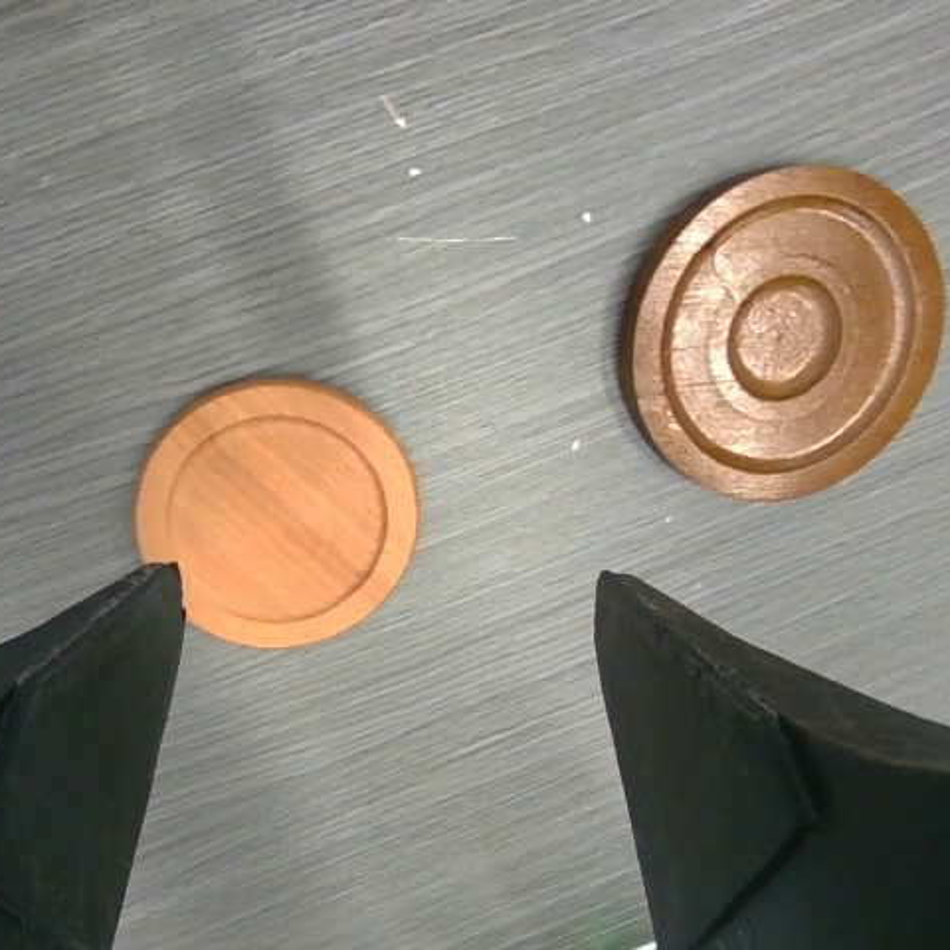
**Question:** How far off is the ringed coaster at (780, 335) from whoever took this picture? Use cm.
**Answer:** 27.9 cm

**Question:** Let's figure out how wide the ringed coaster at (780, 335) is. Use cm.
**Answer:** 10.9 cm

